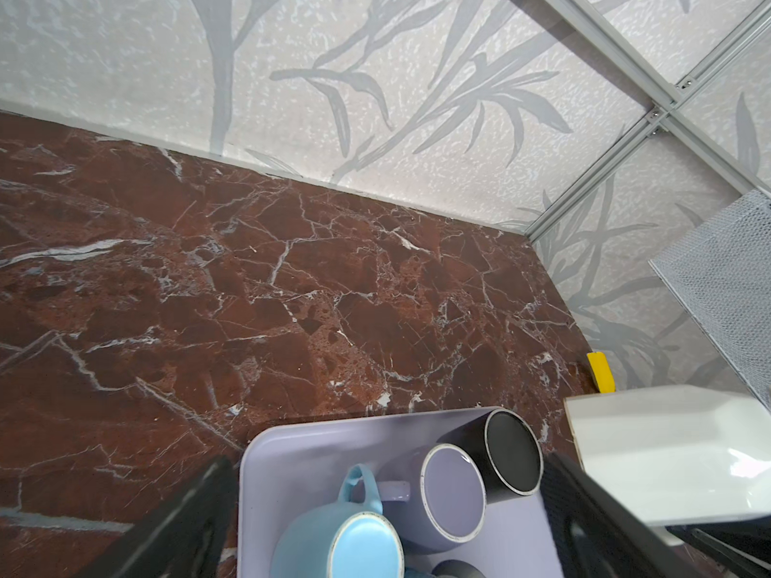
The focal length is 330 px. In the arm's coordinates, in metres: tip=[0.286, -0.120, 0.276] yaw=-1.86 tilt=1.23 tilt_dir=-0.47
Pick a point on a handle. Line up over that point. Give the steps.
Handle: at (375, 506)
Where the gripper would land: (236, 553)
Gap right in the picture ≈ 0.081 m
Gap up in the picture ≈ 0.023 m
Picture right, in the arm's axes = (cos(yaw), sin(yaw)) = (cos(-1.86), sin(-1.86)) = (-0.285, -0.958)
Picture up, in the arm's axes = (-sin(yaw), cos(yaw)) = (0.958, -0.285)
Move = gap right × picture right + gap up × picture up = 0.081 × (-0.285, -0.958) + 0.023 × (0.958, -0.285) = (-0.001, -0.084) m
Target = tip + move = (0.286, -0.120) + (-0.001, -0.084) = (0.285, -0.204) m
Length of the move = √((-0.001)² + (-0.084)²) = 0.084 m
Lined up already (within 0.02 m)? 0.084 ≥ 0.02, so no
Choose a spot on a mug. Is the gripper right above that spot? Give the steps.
Mug: at (498, 440)
Where the gripper would land: (236, 553)
Gap right in the picture ≈ 0.221 m
Gap up in the picture ≈ 0.089 m
Picture right, in the arm's axes = (cos(yaw), sin(yaw)) = (cos(-1.86), sin(-1.86)) = (-0.285, -0.958)
Picture up, in the arm's axes = (-sin(yaw), cos(yaw)) = (0.958, -0.285)
Move = gap right × picture right + gap up × picture up = 0.221 × (-0.285, -0.958) + 0.089 × (0.958, -0.285) = (0.022, -0.237) m
Target = tip + move = (0.286, -0.120) + (0.022, -0.237) = (0.308, -0.357) m
Length of the move = √(0.022² + (-0.237)²) = 0.238 m
Lined up (within 0.02 m)? 0.238 ≥ 0.02, so no
